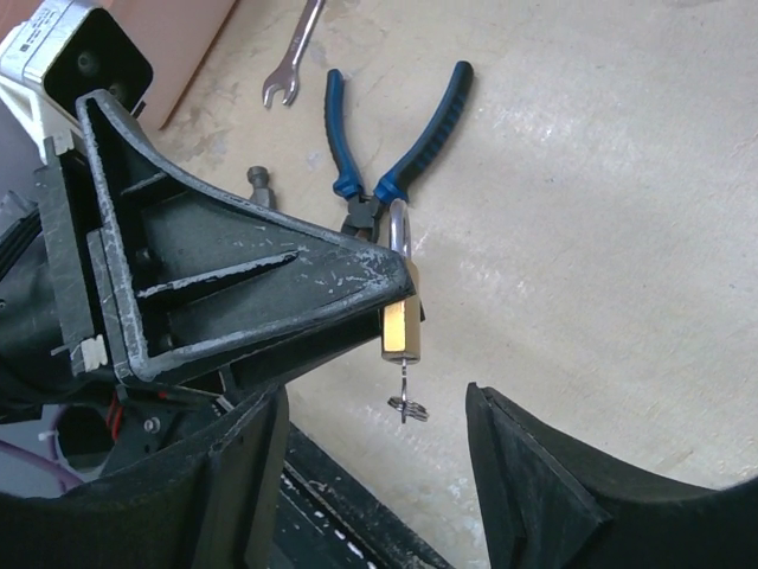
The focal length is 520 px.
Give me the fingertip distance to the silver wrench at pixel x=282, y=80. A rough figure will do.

0.36 m away.

